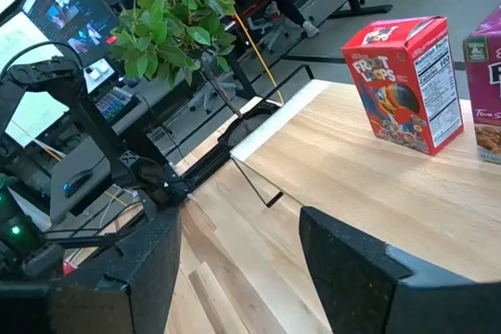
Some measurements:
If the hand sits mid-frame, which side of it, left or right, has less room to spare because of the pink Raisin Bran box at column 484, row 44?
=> Right.
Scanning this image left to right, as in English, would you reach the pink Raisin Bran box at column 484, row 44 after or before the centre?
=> After.
